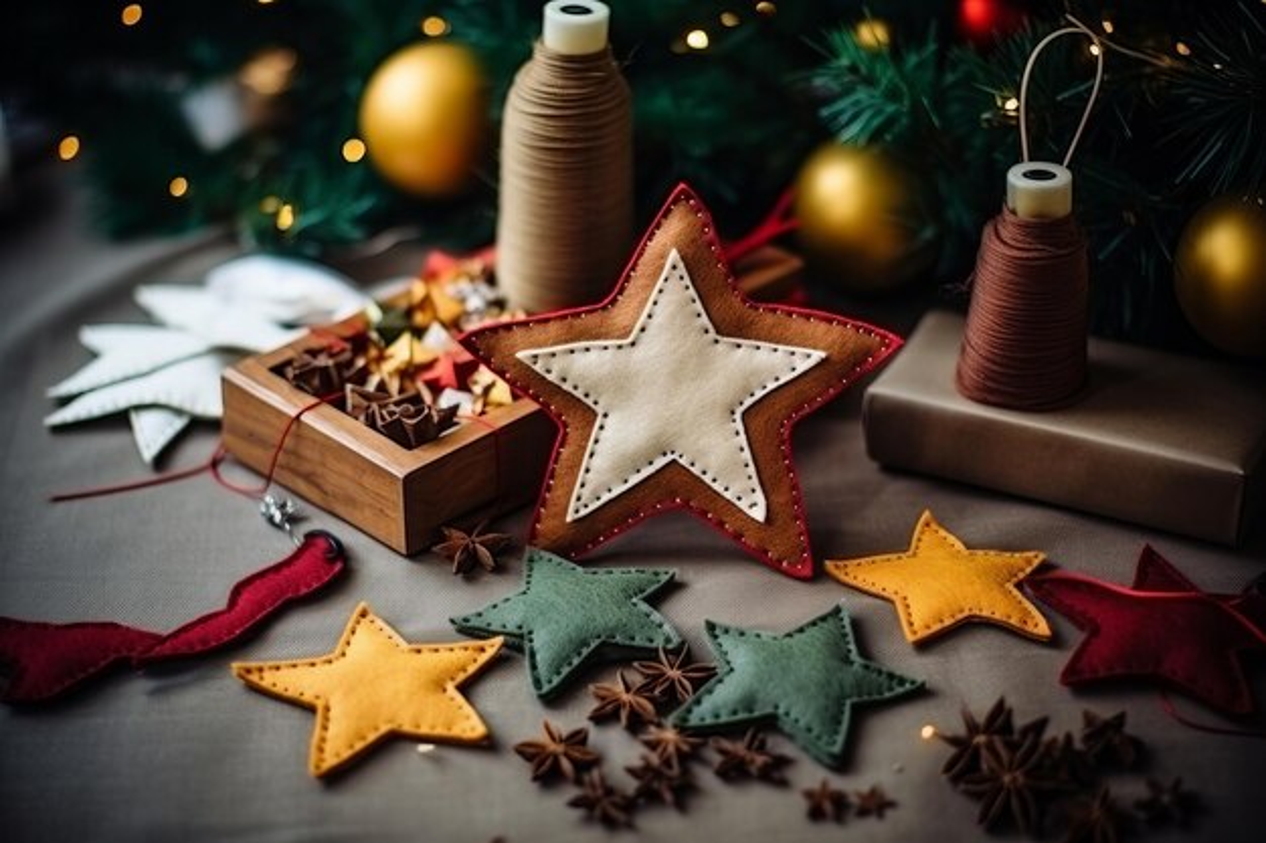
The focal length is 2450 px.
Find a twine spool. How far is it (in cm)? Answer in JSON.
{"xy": [1032, 282], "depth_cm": 92.7}
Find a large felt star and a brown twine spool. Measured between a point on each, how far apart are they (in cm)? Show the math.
Large felt star: at (680, 397), depth ~ 92.5 cm
Brown twine spool: at (565, 180), depth ~ 97.6 cm
Offset in the image plane ~ 9.8 cm
Depth offset = 97.6 - 92.5 = 5.1 cm
Total distance = sqrt(offset in the image plane**2 + depth offset**2) = sqrt(9.8**2 + 5.1**2) = 11.0 cm
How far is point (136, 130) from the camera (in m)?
1.161
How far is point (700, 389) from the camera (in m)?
0.925
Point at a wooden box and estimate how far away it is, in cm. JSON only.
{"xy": [425, 470], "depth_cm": 91.8}
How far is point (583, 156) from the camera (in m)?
0.972
